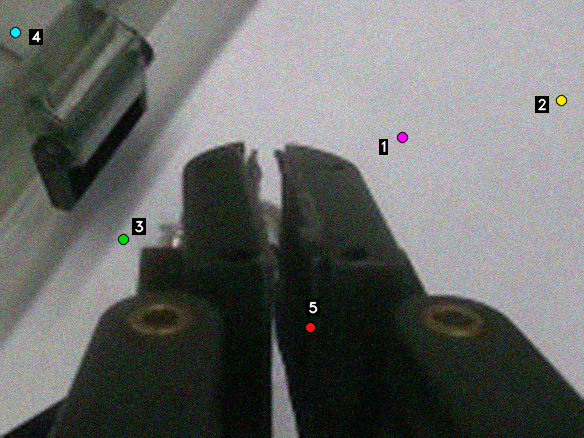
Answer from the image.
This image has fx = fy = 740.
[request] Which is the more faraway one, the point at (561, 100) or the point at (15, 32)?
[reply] The point at (561, 100).
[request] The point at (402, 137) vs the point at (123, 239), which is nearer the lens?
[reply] The point at (123, 239).
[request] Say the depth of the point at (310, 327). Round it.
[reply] 9 cm.
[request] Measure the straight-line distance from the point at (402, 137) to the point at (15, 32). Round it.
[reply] 8 cm.
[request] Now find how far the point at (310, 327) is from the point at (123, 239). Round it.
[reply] 7 cm.
